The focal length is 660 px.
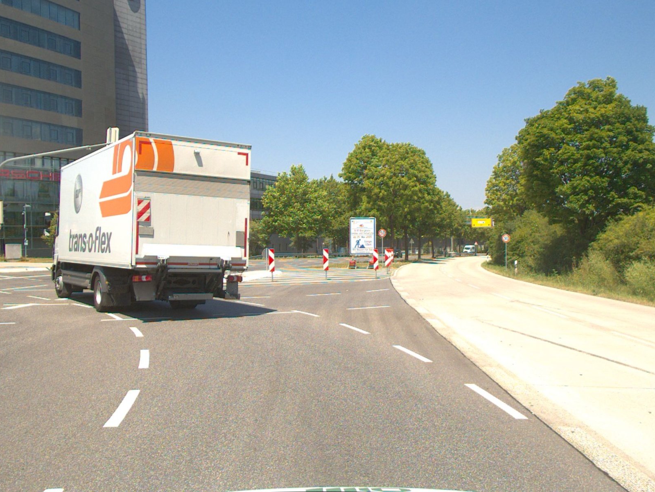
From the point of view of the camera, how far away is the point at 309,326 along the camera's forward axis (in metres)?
12.8

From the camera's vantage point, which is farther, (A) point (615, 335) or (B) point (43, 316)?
(B) point (43, 316)

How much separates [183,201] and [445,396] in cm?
786

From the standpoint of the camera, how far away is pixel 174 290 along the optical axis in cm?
1357

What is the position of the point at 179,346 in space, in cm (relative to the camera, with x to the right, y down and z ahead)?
(-222, 144, 994)

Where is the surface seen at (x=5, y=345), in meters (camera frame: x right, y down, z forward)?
(-4.93, 1.45, 10.11)

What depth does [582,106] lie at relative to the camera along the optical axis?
40.1m

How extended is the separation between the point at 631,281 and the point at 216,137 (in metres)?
19.9

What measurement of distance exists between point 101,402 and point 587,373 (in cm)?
575

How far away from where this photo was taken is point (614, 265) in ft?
114

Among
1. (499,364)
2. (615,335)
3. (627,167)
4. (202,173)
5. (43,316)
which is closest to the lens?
(499,364)

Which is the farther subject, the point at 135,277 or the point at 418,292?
the point at 418,292

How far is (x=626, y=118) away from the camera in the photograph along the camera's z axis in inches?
1516

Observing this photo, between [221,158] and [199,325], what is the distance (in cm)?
330

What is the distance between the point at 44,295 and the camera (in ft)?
65.1

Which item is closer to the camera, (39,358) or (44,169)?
(39,358)

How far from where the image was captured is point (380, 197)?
7015 cm

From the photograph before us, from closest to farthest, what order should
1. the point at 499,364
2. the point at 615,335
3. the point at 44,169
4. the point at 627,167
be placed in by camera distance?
the point at 499,364, the point at 615,335, the point at 627,167, the point at 44,169

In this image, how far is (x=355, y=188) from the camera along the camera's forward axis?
73.1 meters

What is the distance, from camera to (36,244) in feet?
218

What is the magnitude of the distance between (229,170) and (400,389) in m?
7.65

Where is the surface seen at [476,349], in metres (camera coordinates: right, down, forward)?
(2.26, 1.50, 10.07)

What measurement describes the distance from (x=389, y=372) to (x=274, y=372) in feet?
4.59
